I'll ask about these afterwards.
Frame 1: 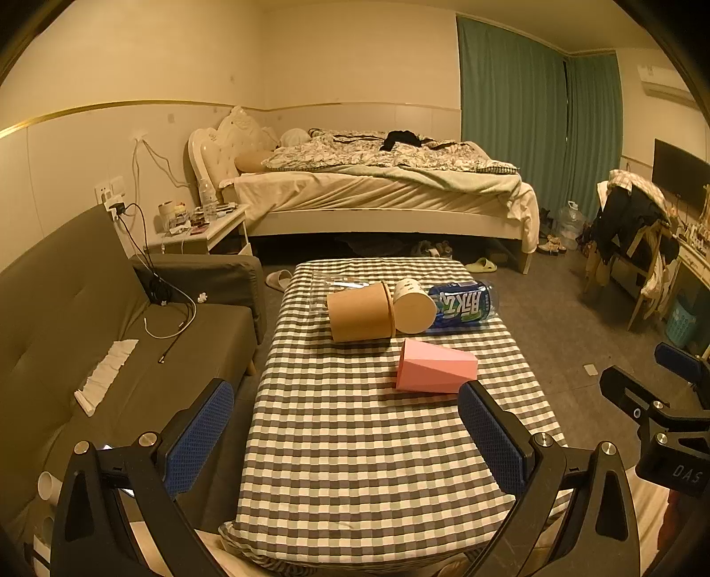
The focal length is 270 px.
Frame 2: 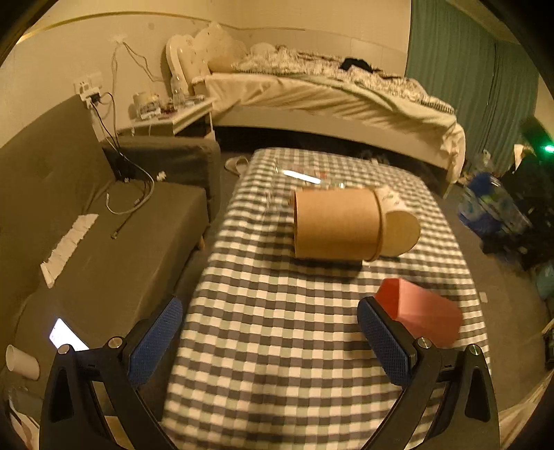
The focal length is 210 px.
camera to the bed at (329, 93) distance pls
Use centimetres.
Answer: 102.0
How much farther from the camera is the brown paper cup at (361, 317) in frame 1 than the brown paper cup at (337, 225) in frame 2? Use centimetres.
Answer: 17.6
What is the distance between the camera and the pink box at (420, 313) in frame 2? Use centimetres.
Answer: 13.9
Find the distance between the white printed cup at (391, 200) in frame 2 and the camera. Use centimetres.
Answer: 23.1
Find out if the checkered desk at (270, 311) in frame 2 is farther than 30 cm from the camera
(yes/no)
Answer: No
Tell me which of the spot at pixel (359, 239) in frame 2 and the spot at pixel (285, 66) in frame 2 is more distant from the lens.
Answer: spot at pixel (285, 66) in frame 2
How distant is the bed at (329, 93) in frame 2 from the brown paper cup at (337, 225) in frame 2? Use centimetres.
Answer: 121.3
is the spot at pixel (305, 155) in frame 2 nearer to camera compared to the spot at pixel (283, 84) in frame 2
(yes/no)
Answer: Yes
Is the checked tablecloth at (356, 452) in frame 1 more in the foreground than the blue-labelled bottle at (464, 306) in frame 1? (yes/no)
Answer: Yes
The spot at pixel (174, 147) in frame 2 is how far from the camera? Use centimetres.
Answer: 63.8
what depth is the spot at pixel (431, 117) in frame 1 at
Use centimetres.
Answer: 229.0
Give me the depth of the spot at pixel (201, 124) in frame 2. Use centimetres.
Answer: 113.9
